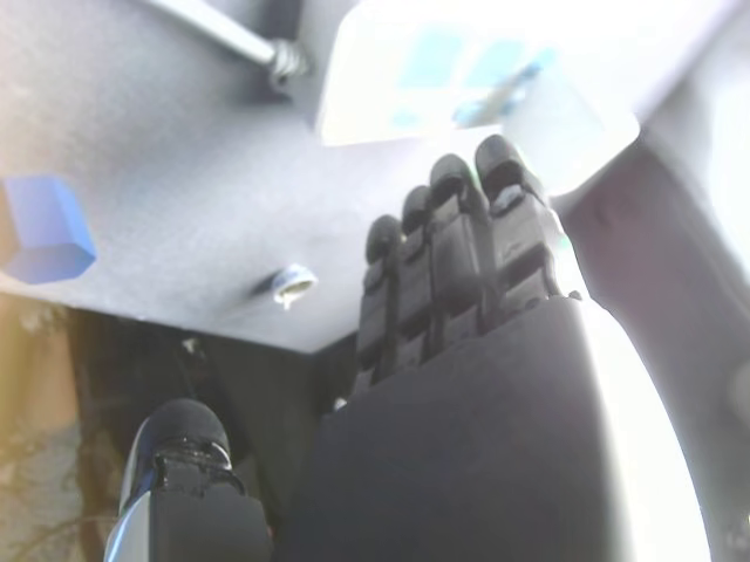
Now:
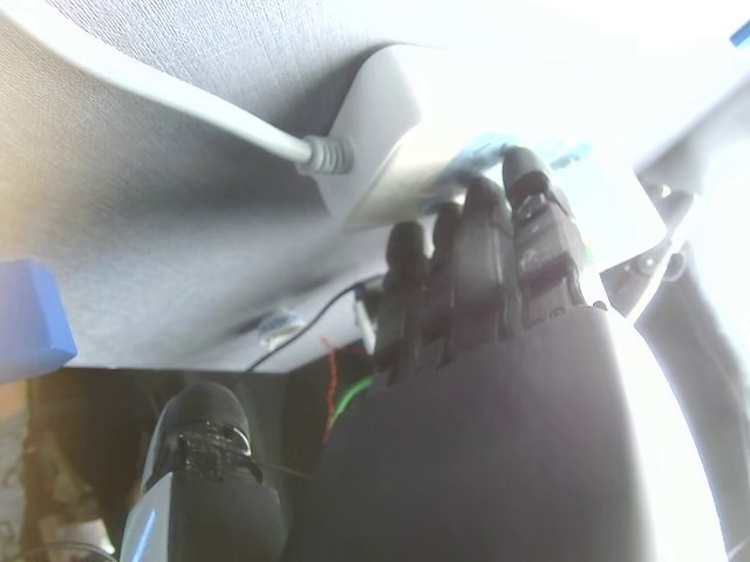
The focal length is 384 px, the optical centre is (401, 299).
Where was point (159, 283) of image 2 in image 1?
[170, 218]
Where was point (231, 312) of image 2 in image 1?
[243, 263]
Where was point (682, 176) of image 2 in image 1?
[689, 117]
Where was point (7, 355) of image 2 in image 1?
[37, 244]
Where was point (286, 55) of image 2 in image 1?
out of view
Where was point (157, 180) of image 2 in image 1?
[152, 94]
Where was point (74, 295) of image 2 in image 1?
[96, 223]
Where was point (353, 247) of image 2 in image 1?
[349, 192]
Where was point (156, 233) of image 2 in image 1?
[159, 156]
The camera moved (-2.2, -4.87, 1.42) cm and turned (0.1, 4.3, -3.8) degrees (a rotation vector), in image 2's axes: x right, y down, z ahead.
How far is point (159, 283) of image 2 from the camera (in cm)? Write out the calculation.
Same point in image 1: (170, 218)
Lens distortion: small
Corrected for the turn = (170, 218) rotated by (-0.1, -4.3, 3.8) degrees = (135, 198)
Shift in y = 198 - 283 = -85 px
Pixels from centre = 198 - 299 = -101 px
Depth = (focal length × move down - pixels from centre × move ahead) / shift = (384 × (-4.87) - (-101) × 1.42) / (-85) = (-1870.08 - (-143.42)) / (-85) = -1726.66 / (-85) = 20.3 cm
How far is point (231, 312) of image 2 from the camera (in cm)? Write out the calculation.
Same point in image 1: (243, 263)
Lens distortion: small
Corrected for the turn = (243, 263) rotated by (-0.1, -4.3, 3.8) degrees = (211, 251)
Shift in y = 251 - 312 = -61 px
Pixels from centre = 251 - 299 = -48 px
Depth = (focal length × move down - pixels from centre × move ahead) / shift = (384 × (-4.87) - (-48) × 1.42) / (-61) = (-1870.08 - (-68.16)) / (-61) = -1801.92 / (-61) = 29.5 cm
